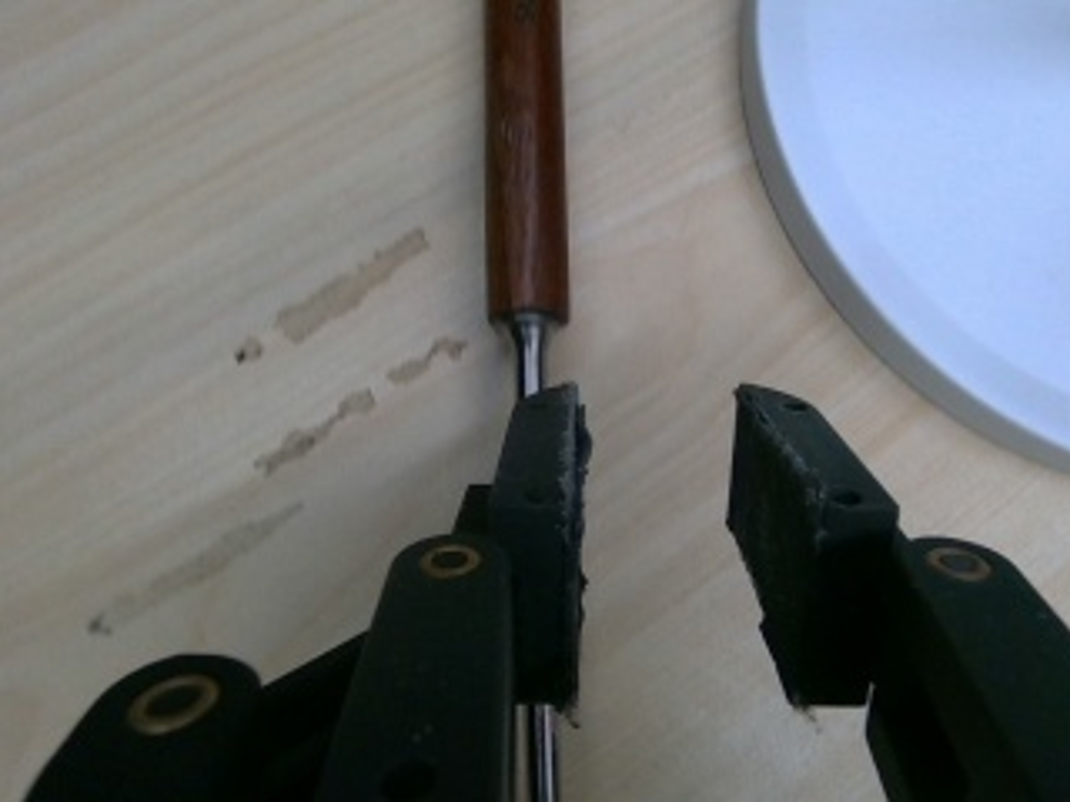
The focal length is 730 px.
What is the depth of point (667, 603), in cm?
15.3
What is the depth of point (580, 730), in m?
0.15
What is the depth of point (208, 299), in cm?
15.9
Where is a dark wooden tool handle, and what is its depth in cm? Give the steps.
Pixel: (529, 289)
Endpoints: (486, 162), (563, 162)
Span in pixels = 563 − 486 = 77 px
Actual span ≈ 1.6 cm
Distance = focal length × actual span / span in pixels = 730 × 1.6 / 77 = 15.2 cm
